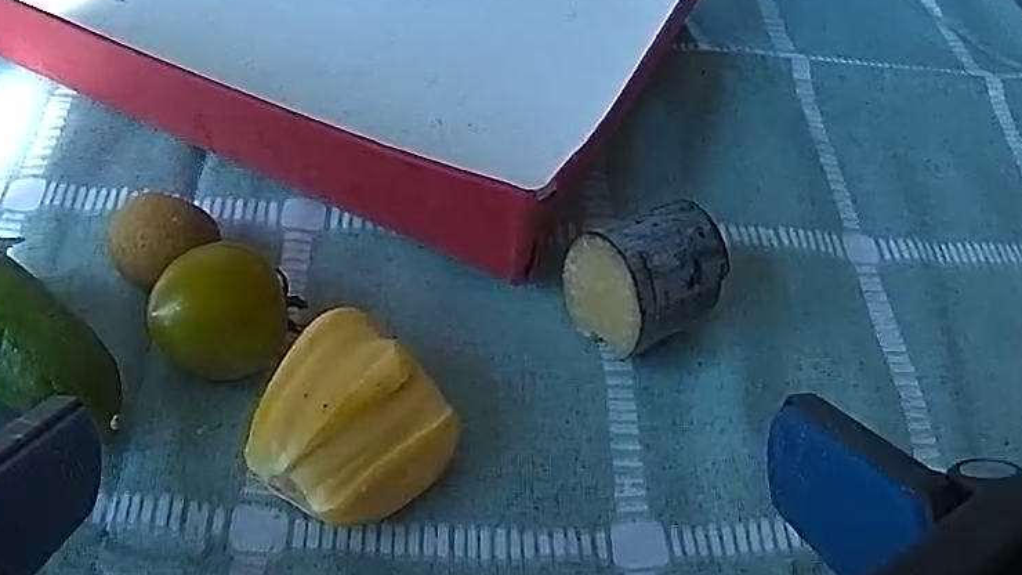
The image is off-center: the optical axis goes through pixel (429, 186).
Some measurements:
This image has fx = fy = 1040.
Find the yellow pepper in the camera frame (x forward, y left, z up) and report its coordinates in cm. [22.9, 1.9, -6.2]
